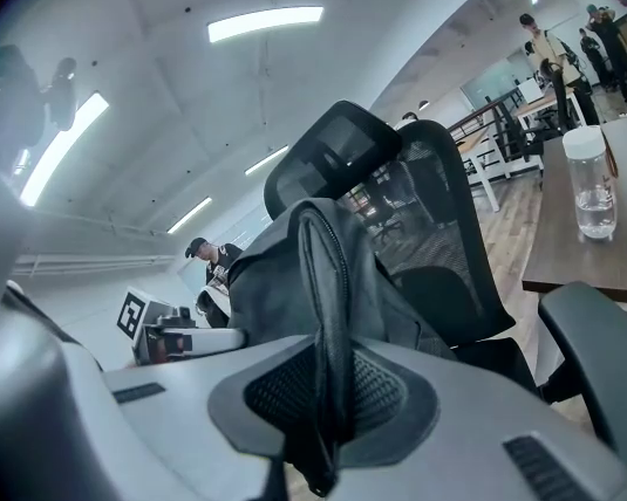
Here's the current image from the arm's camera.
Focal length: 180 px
**The spot at column 351, row 119 from the spot at column 328, row 196, distance, in cm? Format: JSON**
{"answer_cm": 18.0}

**Which is the closer of the two, the spot at column 181, row 224 or the spot at column 351, row 119? Format: JSON**
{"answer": "spot at column 351, row 119"}

**need distance the spot at column 181, row 224 to the spot at column 224, row 194
Report lengths in cm. Format: JSON**
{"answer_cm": 129.3}

